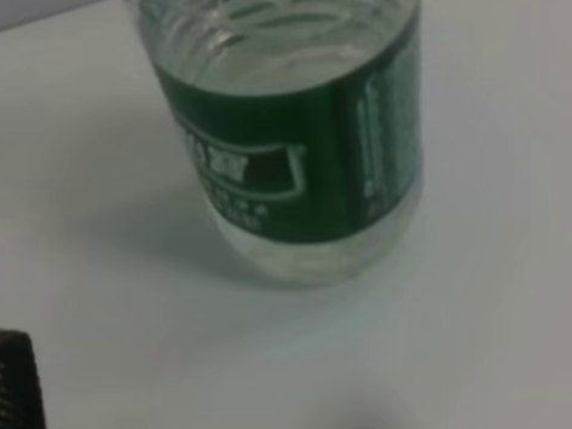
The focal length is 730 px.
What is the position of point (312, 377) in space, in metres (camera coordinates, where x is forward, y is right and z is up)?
(0.159, 0.006, -0.035)

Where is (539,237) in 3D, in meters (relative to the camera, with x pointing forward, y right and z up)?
(0.172, 0.059, -0.005)

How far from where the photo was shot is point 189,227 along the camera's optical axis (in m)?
0.194

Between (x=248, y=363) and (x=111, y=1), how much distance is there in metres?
0.177

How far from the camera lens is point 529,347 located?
0.155 metres

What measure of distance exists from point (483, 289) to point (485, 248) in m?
0.012

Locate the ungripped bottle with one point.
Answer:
[293, 151]

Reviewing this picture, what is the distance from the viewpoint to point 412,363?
6.18 inches

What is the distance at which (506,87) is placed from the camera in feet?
0.680

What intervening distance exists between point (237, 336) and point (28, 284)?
6.1 cm

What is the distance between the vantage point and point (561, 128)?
0.193m

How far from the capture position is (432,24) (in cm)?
23.2

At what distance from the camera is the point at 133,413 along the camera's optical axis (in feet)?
0.525

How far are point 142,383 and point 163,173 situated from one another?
7.0 centimetres

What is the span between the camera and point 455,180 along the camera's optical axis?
18.8 centimetres
